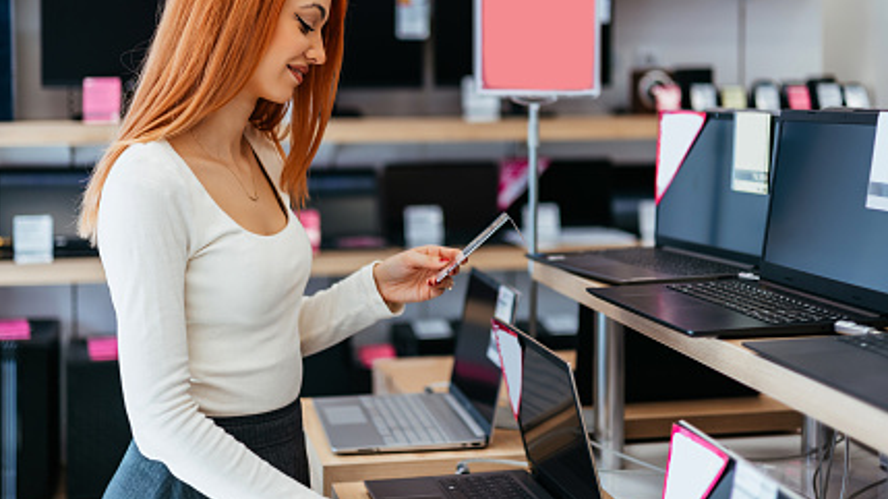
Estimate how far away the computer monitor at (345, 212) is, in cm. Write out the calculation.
Endpoints: (341, 167), (341, 247)
Physical span: about 25.8 cm
Span in the image = 247 - 167 = 80 px
Focal length: about 1160 px
Distance from the camera = focal length * physical span / span in the image = 1160 * 25.8 / 80 = 374.1 cm
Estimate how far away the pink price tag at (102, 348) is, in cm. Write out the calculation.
Endpoints: (86, 348), (118, 348)
Physical span: about 9.6 cm
Span in the image = 118 - 86 = 32 px
Distance from the camera = focal length * physical span / span in the image = 1160 * 9.6 / 32 = 348.0 cm
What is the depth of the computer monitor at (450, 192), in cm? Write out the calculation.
Endpoints: (380, 209), (501, 209)
Physical span: about 39.9 cm
Span in the image = 501 - 380 = 121 px
Distance from the camera = focal length * physical span / span in the image = 1160 * 39.9 / 121 = 382.5 cm
